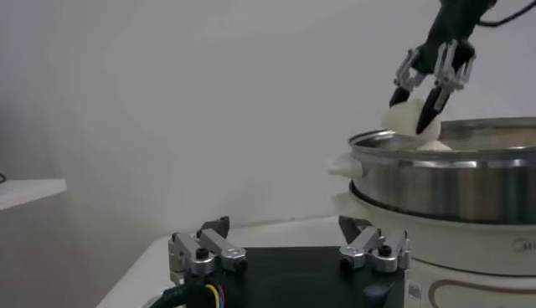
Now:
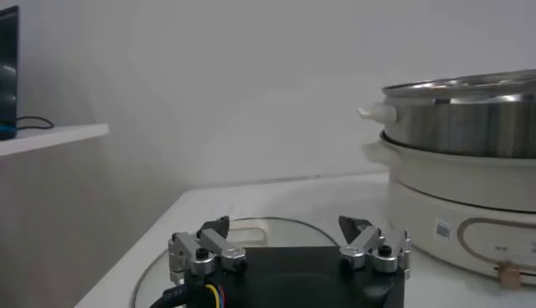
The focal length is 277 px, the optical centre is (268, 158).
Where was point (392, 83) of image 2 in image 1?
[361, 124]
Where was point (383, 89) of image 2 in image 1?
[350, 142]
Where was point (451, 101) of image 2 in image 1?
[414, 164]
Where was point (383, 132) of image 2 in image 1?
[352, 184]
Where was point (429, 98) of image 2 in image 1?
[393, 158]
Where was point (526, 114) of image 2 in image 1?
[482, 180]
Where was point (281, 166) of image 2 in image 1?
[255, 207]
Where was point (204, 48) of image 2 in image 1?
[174, 90]
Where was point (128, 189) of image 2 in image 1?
[92, 236]
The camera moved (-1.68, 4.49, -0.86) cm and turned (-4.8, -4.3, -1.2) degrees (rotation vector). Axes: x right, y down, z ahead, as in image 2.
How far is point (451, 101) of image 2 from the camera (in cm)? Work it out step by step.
Match in image 1: (414, 164)
Lens distortion: small
Corrected for the turn = (414, 164) rotated by (4.8, 4.3, 1.2) degrees = (442, 144)
Disparity in y = 144 − 101 = 43 px
Pixels from centre = 144 − 158 = -14 px
Depth = (focal length × move down − pixels from centre × move ahead) ÷ disparity = (277 × 4.49 − (-14) × (-0.86)) ÷ 43 = (1243.73 − 12.04) ÷ 43 = 1231.69 ÷ 43 = 28.6 cm
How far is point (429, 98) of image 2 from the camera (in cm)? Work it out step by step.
Match in image 1: (393, 158)
Lens distortion: small
Corrected for the turn = (393, 158) rotated by (4.8, 4.3, 1.2) degrees = (420, 137)
Disparity in y = 137 − 98 = 39 px
Pixels from centre = 137 − 158 = -21 px
Depth = (focal length × move down − pixels from centre × move ahead) ÷ disparity = (277 × 4.49 − (-21) × (-0.86)) ÷ 39 = (1243.73 − 18.06) ÷ 39 = 1225.67 ÷ 39 = 31.4 cm
